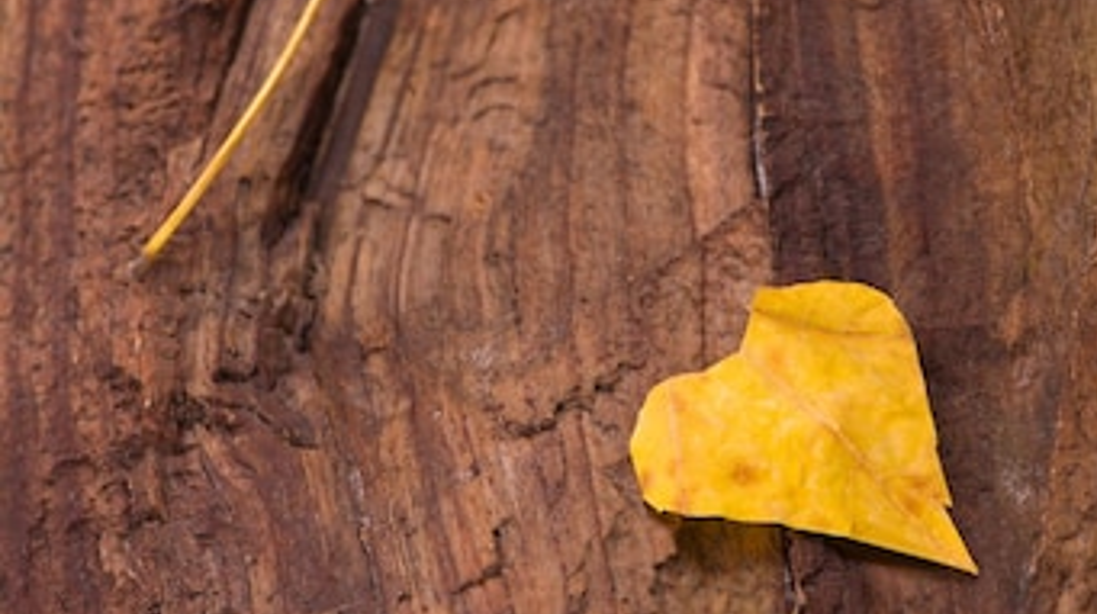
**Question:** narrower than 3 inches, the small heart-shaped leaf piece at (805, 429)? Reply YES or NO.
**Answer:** YES

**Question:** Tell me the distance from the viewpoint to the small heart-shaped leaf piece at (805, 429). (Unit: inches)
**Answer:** The estimated depth of the small heart-shaped leaf piece at (805, 429) from the camera is 15.5 inches.

